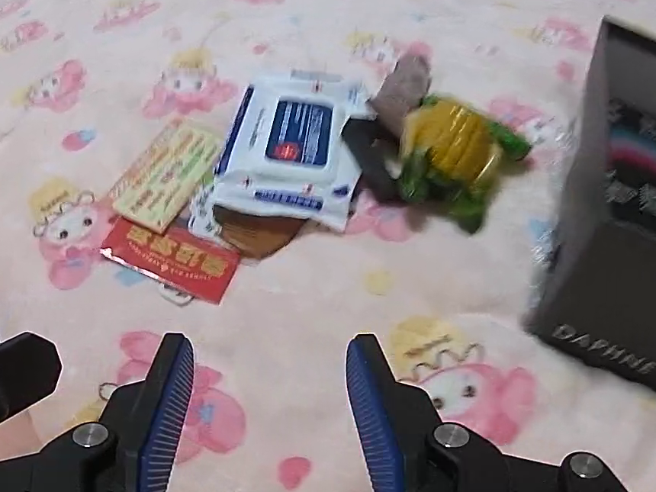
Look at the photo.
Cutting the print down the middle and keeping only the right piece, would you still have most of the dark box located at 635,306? yes
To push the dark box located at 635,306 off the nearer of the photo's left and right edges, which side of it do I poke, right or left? left
